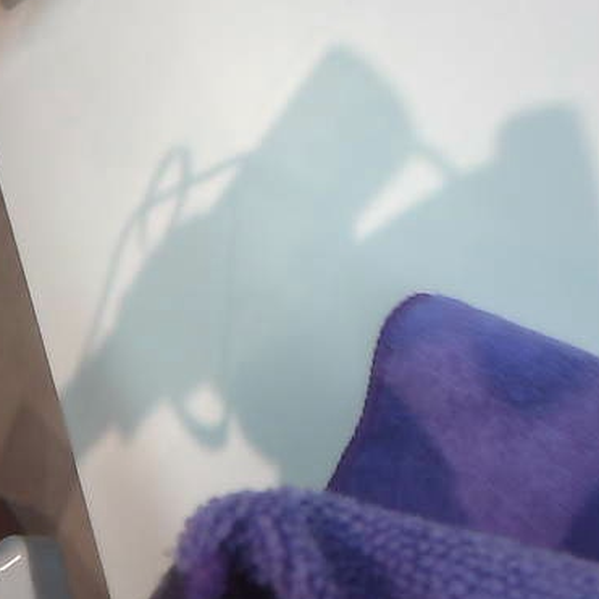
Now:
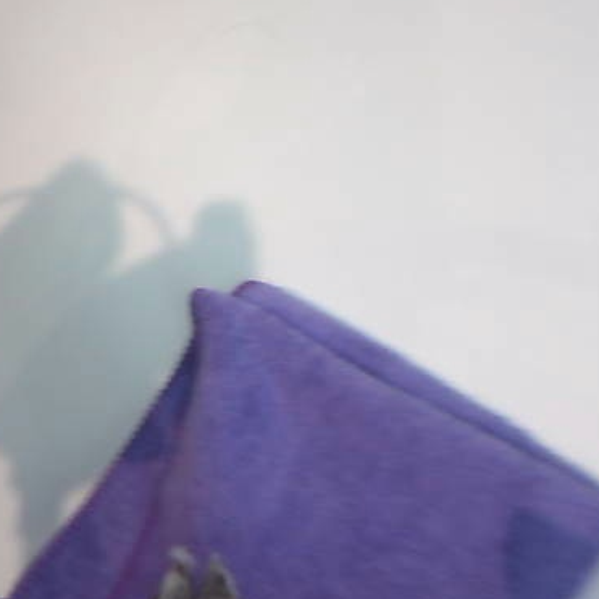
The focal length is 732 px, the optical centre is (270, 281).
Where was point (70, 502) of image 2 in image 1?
hidden
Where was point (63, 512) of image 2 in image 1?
hidden
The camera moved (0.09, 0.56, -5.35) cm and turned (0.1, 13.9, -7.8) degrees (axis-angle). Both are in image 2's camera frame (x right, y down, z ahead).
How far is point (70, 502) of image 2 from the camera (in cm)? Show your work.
In image 1: hidden, so can't triangulate
Depth ≈ 30.0 cm
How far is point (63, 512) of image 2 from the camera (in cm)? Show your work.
In image 1: hidden, so can't triangulate
Depth ≈ 30.0 cm
